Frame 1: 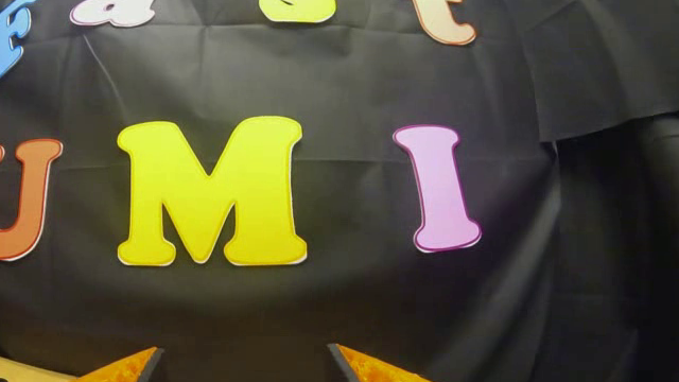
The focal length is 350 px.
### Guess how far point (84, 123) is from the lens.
Maybe 0.529 meters.

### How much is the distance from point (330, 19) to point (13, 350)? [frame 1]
Straight line: 1.221 meters.

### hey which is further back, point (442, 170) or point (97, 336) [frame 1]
It would be point (442, 170).

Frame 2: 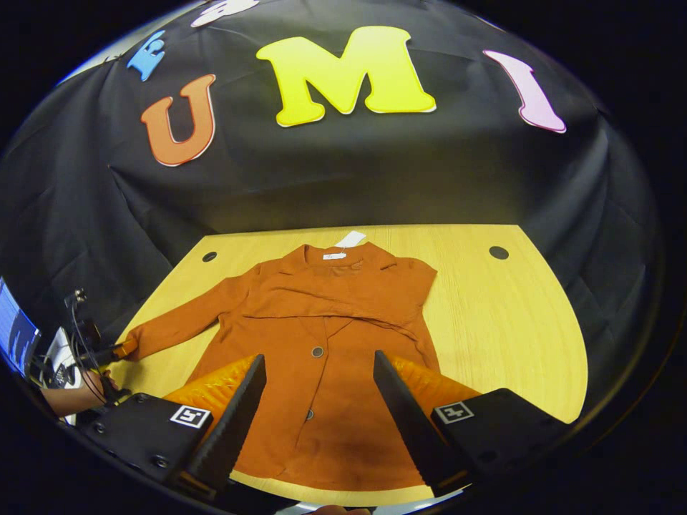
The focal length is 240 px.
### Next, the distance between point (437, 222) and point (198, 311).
roughly 0.681 meters

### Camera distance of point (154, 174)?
That's 0.515 meters.

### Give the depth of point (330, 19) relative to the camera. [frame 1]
I'd say 0.738 meters.

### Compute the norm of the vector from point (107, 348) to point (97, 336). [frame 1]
roughly 0.038 meters

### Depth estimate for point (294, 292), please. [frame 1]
That's 0.608 meters.

